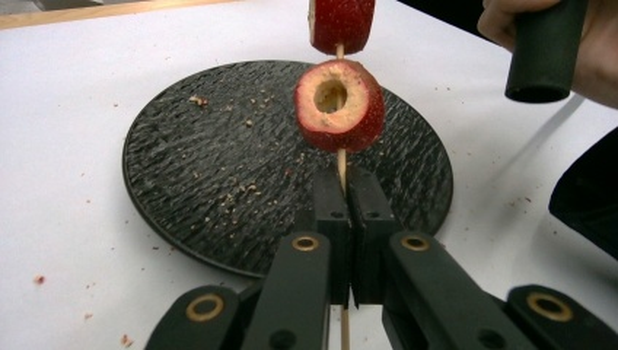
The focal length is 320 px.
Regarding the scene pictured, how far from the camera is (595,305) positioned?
175 mm

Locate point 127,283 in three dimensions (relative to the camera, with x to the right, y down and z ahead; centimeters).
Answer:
(-8.7, 5.3, 15.2)

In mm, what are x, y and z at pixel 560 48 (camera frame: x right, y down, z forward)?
(103, -51, 127)

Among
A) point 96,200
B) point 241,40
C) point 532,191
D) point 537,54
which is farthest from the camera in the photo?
point 241,40

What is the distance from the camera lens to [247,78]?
0.26 metres

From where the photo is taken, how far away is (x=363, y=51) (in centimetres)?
37.6

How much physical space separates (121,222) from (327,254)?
152 millimetres

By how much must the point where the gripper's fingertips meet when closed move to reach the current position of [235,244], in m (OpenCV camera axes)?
(-0.046, 0.027, 0.041)

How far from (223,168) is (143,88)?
129 mm

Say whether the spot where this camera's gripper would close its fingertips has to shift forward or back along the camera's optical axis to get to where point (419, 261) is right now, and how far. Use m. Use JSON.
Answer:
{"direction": "back", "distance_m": 0.048}

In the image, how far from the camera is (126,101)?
0.824 feet

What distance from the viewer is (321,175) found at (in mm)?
103

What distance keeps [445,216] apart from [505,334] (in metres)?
0.14

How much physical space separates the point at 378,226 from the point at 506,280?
0.488ft

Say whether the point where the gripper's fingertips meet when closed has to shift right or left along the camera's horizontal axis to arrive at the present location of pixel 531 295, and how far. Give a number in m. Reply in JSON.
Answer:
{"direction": "right", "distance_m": 0.031}

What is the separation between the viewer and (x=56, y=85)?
254mm

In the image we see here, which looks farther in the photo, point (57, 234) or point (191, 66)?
point (191, 66)

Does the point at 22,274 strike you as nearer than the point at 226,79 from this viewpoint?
Yes

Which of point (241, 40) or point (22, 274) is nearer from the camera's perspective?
point (22, 274)

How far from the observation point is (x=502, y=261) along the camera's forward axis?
0.615 feet

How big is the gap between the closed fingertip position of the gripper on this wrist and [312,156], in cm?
10.9

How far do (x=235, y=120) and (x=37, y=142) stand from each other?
131 mm

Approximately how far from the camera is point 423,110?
0.30 meters

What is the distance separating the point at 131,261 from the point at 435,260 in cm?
15.2

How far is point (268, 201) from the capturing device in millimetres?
185

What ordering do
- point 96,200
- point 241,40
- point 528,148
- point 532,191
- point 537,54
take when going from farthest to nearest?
point 241,40 > point 528,148 > point 532,191 > point 96,200 > point 537,54

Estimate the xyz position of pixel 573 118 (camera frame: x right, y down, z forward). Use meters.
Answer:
(0.274, -0.057, 0.323)
